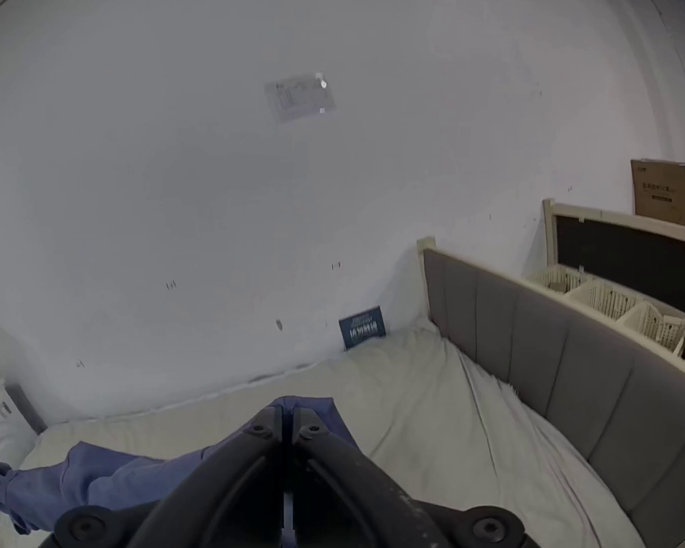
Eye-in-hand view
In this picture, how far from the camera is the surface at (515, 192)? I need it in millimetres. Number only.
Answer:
1196
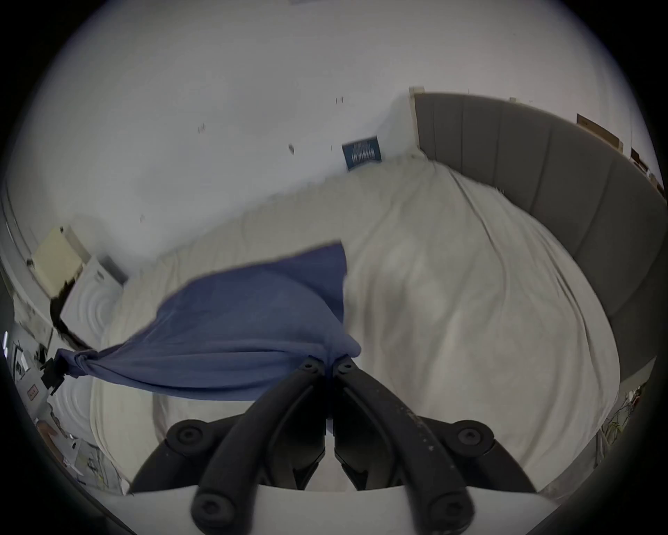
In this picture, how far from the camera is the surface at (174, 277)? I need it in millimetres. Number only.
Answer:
633
